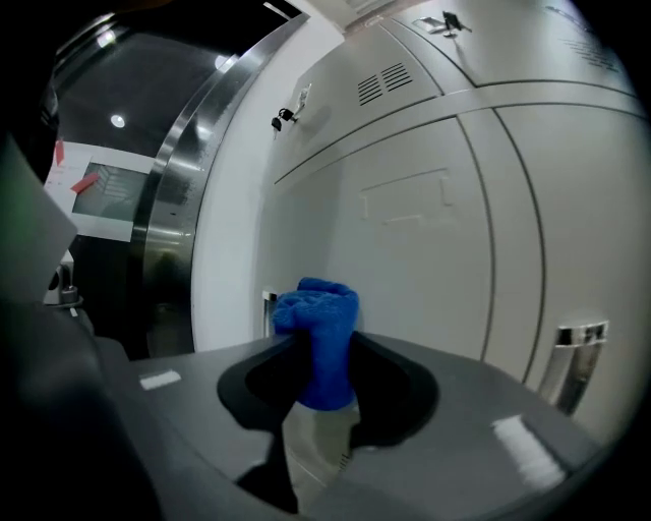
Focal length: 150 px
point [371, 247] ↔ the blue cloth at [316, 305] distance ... 58 millimetres
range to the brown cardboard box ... No brown cardboard box in this image
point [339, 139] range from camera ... 151 millimetres
